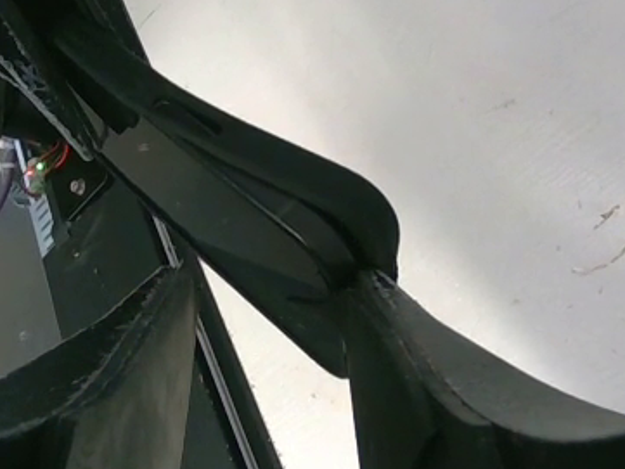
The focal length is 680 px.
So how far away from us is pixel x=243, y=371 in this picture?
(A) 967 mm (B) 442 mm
B
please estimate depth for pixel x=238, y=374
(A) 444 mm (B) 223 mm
A
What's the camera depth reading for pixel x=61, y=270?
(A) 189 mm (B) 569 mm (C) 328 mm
B
